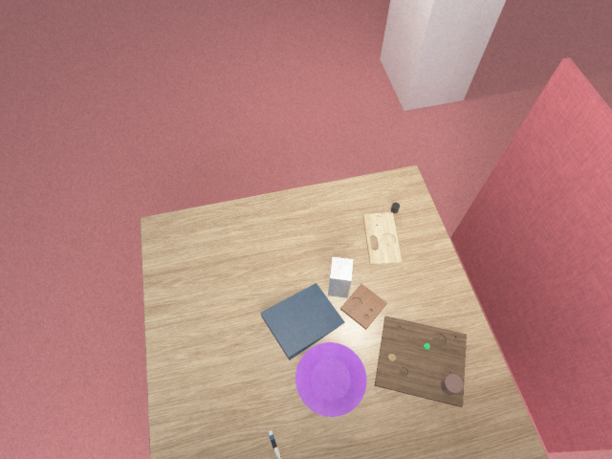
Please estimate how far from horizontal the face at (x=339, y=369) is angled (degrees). about 0 deg
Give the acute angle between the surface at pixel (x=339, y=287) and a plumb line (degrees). about 0 deg
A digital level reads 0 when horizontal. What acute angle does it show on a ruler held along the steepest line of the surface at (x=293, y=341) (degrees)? about 13 deg
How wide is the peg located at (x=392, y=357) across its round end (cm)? about 1.8 cm
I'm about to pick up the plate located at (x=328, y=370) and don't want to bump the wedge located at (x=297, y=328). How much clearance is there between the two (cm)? about 0.8 cm
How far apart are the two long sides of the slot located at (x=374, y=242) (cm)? about 2.0 cm
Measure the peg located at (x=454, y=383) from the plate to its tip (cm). about 3.6 cm
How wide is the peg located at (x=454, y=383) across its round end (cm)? about 4.1 cm
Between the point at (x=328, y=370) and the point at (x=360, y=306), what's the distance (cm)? about 18.2 cm
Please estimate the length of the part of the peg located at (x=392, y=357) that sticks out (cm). about 0.9 cm
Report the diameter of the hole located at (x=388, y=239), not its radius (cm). about 4.3 cm
